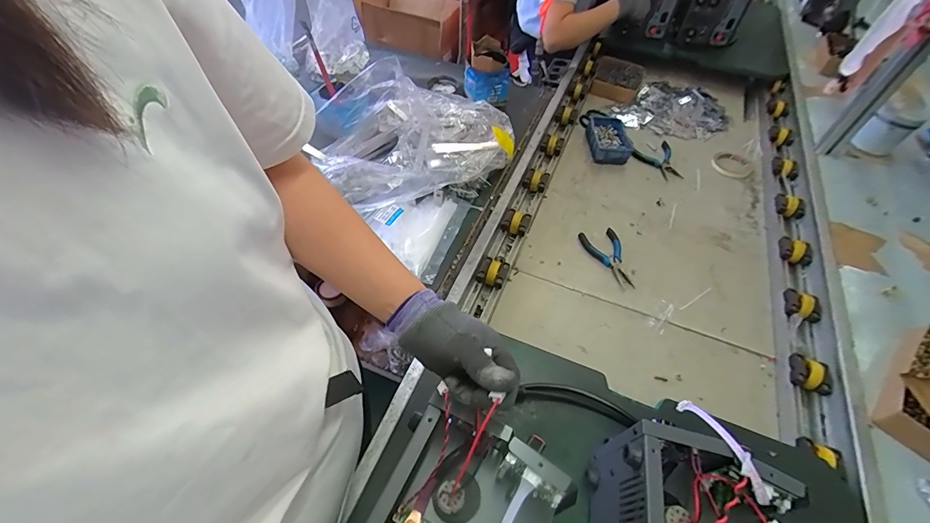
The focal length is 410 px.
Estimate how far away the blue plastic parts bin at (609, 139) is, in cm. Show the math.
Edges: (608, 116), (608, 164)
Real span parallel to the image plane ~ 12.8 cm
Apparent span = 164 - 116 = 48 px
Distance = focal length * real span / apparent span = 410 * 12.8 / 48 = 109.3 cm
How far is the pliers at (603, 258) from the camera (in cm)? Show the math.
Edges: (578, 233), (623, 287)
Real span parallel to the image plane ~ 14.7 cm
Apparent span = sqrt((623 - 578)**2 + (287 - 233)**2) = 70 px
Distance = focal length * real span / apparent span = 410 * 14.7 / 70 = 86.1 cm
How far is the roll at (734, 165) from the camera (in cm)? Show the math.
Edges: (710, 160), (753, 171)
Real span parallel to the image plane ~ 11.5 cm
Apparent span = sqrt((753 - 710)**2 + (171 - 160)**2) = 44 px
Distance = focal length * real span / apparent span = 410 * 11.5 / 44 = 107.2 cm
